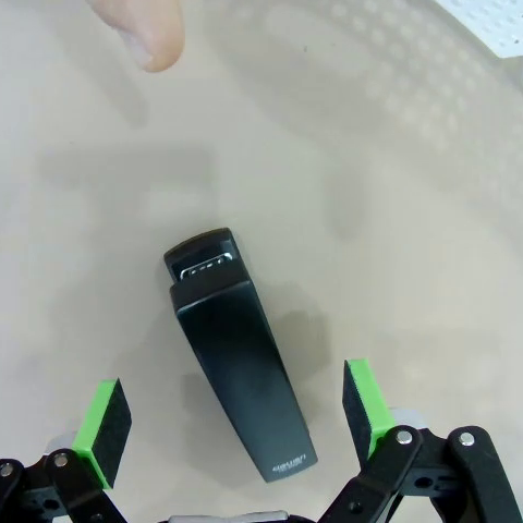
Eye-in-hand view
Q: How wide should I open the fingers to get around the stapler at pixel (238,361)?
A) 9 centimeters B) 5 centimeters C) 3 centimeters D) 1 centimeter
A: C) 3 centimeters
